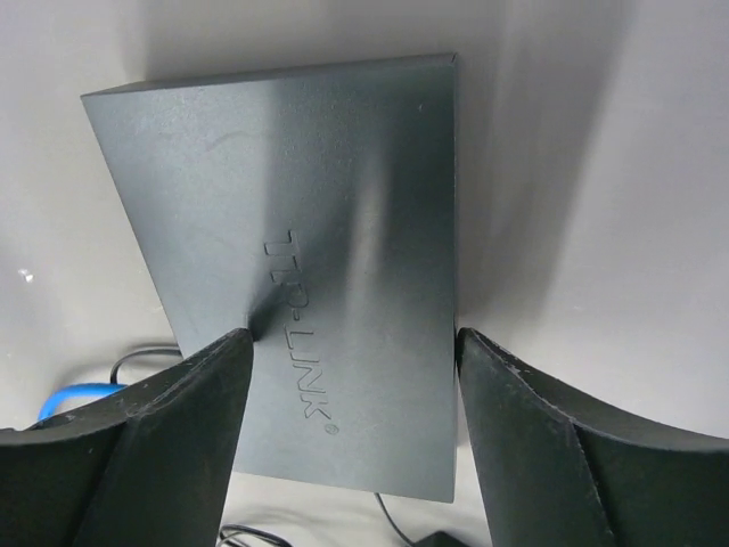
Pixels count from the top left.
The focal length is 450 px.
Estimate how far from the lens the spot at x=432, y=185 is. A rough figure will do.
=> 4 in
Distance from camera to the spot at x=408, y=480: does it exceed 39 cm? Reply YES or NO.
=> NO
